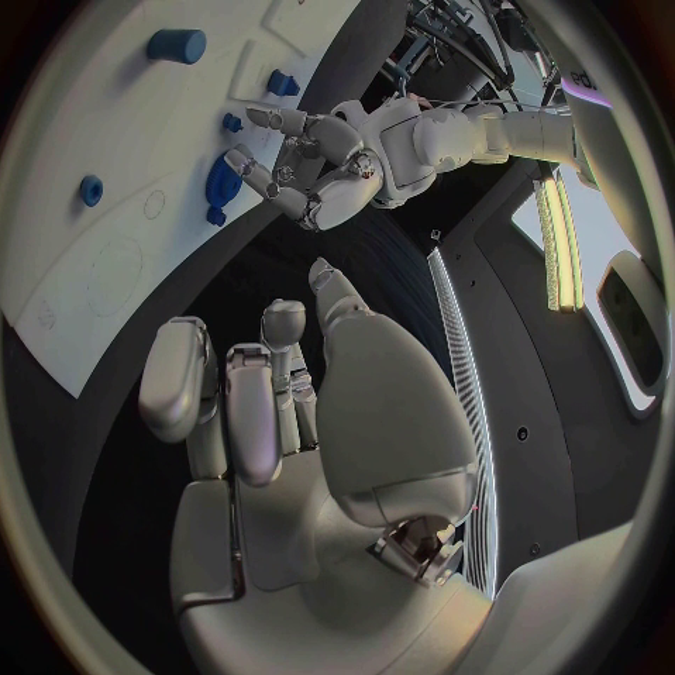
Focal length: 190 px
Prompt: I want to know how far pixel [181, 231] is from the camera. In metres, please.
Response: 0.156 metres

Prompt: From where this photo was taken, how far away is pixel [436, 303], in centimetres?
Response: 245.9 centimetres

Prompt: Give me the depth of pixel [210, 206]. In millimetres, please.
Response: 186 millimetres

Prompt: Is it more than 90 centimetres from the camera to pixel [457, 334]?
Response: yes

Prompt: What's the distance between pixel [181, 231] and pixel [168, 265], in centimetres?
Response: 3.5 centimetres

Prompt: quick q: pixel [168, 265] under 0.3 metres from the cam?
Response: yes

